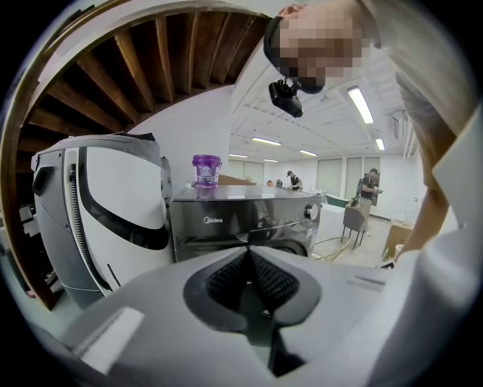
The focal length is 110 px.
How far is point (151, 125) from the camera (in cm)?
113.2
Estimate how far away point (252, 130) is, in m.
3.557
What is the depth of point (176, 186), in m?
1.449
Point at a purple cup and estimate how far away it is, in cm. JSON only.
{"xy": [206, 169], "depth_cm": 57.4}
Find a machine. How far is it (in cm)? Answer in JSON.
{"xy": [241, 219], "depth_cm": 29.7}
